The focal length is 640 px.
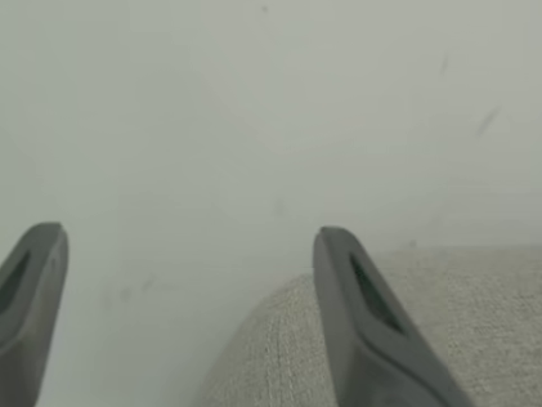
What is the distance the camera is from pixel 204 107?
14.70 inches

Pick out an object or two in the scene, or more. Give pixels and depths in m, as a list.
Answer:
- seat [536, 336]: 0.217 m

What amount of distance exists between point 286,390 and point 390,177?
21.3 cm

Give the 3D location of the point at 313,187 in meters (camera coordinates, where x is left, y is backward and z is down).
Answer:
(-0.024, -0.405, -0.010)

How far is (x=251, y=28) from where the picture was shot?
354mm

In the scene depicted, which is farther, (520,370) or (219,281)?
(219,281)

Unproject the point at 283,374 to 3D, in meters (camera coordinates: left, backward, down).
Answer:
(-0.003, -0.229, 0.061)

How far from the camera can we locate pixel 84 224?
40.5cm

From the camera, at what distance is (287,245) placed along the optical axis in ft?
1.392

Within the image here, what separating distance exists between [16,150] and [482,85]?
0.926 feet

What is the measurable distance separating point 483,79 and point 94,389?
0.350 metres

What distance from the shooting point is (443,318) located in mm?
230

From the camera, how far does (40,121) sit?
0.369 meters

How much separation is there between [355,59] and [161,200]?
14.7 centimetres

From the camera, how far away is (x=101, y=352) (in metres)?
0.457

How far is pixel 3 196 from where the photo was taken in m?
0.390
